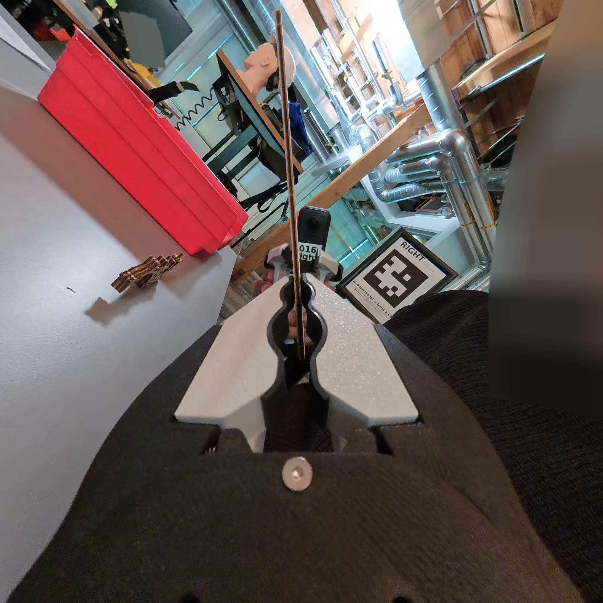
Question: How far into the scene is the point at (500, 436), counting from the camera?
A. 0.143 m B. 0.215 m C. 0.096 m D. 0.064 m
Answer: B

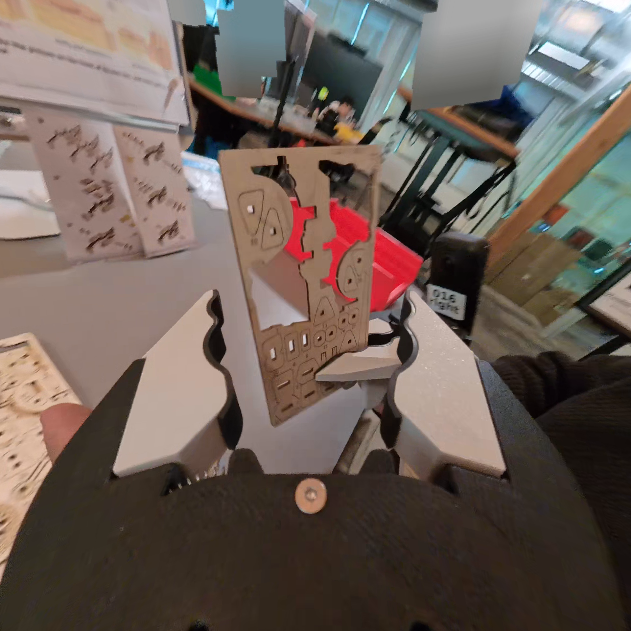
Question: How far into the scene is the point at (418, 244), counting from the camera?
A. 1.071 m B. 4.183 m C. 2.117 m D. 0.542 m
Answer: C

